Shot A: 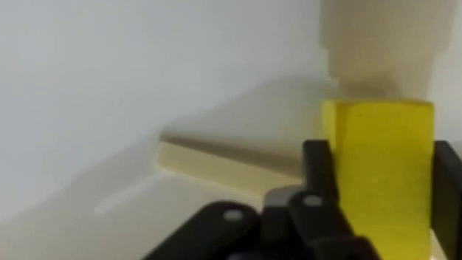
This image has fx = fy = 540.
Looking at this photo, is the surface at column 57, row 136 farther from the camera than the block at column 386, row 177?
yes
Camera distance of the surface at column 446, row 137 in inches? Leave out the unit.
7.4
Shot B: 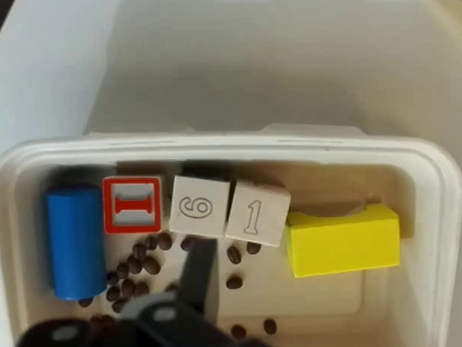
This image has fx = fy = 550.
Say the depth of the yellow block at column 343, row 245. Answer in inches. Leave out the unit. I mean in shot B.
11.7
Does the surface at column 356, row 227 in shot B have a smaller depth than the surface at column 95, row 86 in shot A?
no
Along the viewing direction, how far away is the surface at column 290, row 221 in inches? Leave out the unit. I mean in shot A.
4.7
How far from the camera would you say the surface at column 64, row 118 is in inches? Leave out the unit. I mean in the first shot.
7.8
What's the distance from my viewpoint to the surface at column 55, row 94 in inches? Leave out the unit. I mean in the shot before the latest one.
7.7
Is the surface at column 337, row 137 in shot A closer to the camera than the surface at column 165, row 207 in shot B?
yes
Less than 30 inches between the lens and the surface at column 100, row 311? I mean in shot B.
yes
